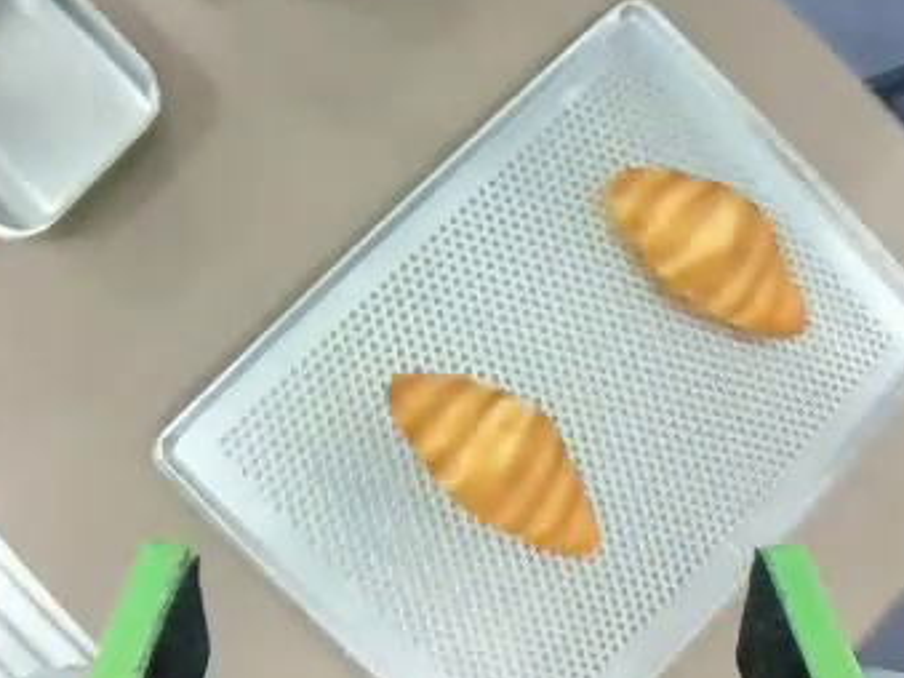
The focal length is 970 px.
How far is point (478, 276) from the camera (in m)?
0.56
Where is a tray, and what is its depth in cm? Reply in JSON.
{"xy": [742, 452], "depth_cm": 57.0}
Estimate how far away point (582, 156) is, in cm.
58.1
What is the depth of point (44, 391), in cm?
52.9
